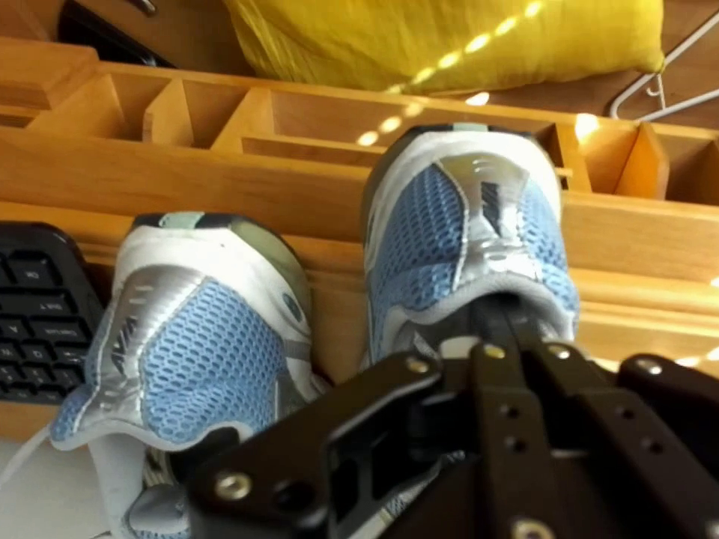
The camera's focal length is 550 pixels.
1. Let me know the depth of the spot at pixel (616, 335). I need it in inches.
10.9 in
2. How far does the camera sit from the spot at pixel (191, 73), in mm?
512 mm
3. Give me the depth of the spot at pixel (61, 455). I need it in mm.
466 mm
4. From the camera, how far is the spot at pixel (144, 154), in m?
0.309 m
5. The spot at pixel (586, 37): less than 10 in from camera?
nope
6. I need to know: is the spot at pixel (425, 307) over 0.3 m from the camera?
nope
